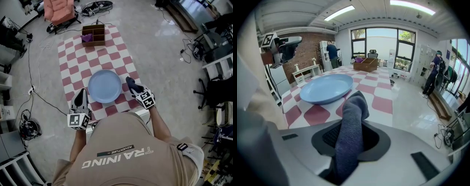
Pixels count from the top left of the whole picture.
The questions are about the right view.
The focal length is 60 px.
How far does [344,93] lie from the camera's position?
0.195 metres

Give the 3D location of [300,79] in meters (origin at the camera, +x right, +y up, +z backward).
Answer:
(-2.035, 0.518, -1.669)

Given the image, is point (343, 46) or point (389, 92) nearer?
point (389, 92)

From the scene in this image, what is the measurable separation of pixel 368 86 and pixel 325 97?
0.202 metres

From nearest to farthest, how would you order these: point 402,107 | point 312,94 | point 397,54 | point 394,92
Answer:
point 312,94, point 402,107, point 394,92, point 397,54

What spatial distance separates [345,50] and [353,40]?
810 millimetres

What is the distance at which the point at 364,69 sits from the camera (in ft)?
1.569

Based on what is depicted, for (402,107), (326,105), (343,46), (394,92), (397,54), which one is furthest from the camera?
(343,46)

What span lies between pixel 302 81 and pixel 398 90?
3698mm

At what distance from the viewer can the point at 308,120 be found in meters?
0.127

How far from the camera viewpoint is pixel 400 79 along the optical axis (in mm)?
2376

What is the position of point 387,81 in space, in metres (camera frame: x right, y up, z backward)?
(0.208, 0.070, -0.310)

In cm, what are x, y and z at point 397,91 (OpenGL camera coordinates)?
(148.8, 6.0, -163.4)

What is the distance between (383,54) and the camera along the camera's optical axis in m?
2.574

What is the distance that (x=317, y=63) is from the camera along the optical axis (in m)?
2.553

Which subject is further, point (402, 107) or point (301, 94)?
point (402, 107)

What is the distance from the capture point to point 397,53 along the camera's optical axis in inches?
83.60

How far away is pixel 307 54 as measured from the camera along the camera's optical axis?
1.922 m

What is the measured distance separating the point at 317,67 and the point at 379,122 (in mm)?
3091

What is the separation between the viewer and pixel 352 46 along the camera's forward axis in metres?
2.968

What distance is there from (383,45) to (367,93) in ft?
11.962

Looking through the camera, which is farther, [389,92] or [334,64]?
[334,64]

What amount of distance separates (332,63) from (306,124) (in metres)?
2.691
